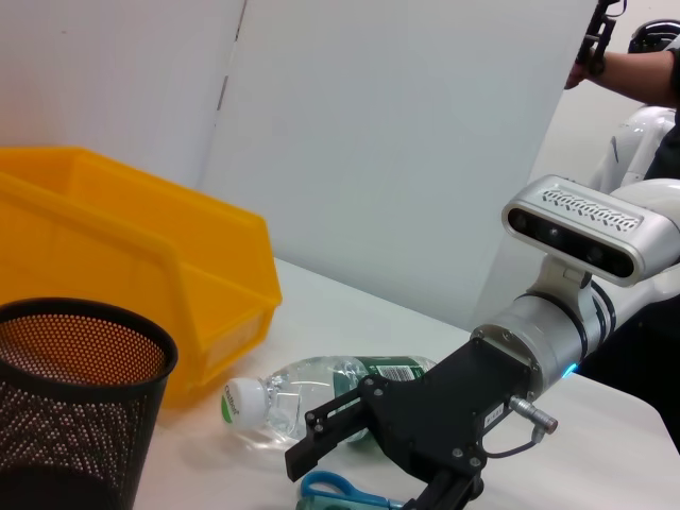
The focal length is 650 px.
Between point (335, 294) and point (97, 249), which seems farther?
point (335, 294)

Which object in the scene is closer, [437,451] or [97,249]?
[437,451]

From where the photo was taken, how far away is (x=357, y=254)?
2.811ft

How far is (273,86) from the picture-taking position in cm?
83.2

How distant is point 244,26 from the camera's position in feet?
2.694

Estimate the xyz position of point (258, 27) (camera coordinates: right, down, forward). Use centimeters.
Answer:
(-9.3, -28.9, 81.8)

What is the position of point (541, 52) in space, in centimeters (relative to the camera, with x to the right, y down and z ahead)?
(24.4, -23.9, 76.3)

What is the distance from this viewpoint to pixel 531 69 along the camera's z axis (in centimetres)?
76.8

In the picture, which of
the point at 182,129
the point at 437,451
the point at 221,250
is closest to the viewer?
the point at 437,451

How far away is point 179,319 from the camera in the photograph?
1.332 feet

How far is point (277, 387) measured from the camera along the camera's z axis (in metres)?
0.425

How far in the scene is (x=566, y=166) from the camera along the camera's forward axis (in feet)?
7.878

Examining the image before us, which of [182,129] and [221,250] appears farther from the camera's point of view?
[182,129]

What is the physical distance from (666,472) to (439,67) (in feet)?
1.639

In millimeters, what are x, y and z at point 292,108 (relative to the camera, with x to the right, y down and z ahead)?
(-51, -191, 834)

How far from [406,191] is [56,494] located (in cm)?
62.2

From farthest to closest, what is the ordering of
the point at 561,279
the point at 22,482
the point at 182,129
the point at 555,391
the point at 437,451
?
the point at 182,129
the point at 555,391
the point at 561,279
the point at 437,451
the point at 22,482

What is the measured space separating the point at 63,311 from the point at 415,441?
18.4 cm

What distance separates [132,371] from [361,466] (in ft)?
0.631

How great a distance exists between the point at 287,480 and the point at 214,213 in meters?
0.227

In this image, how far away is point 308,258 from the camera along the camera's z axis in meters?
0.873

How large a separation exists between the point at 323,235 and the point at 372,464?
44.5 cm

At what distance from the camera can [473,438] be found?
32.1 centimetres
